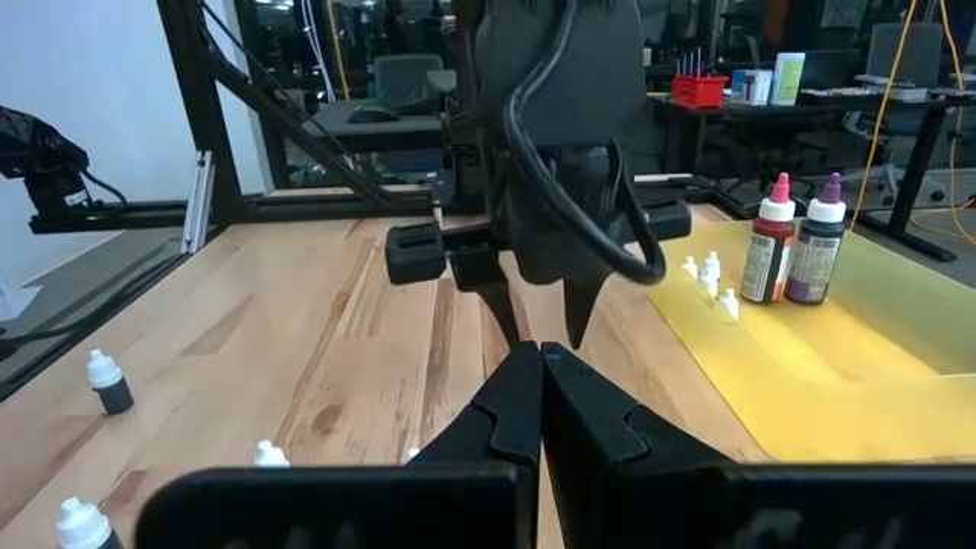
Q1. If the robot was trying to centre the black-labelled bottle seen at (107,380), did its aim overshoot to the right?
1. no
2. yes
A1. 2.

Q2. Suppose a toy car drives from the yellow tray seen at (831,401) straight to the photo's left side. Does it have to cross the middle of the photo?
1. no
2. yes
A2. 2.

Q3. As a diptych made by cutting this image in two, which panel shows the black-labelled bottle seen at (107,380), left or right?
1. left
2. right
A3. 1.

